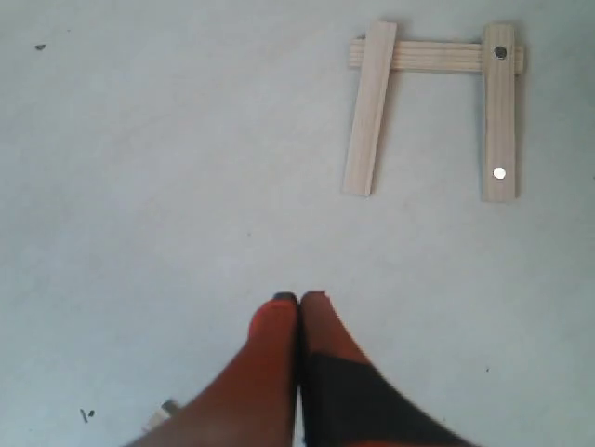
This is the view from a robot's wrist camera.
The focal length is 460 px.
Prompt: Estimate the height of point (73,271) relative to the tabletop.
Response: approx. 0.000 meters

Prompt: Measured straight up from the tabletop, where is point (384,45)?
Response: approx. 0.016 meters

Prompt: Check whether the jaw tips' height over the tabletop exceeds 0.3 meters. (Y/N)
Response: N

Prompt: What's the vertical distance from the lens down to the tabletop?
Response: approx. 0.289 meters

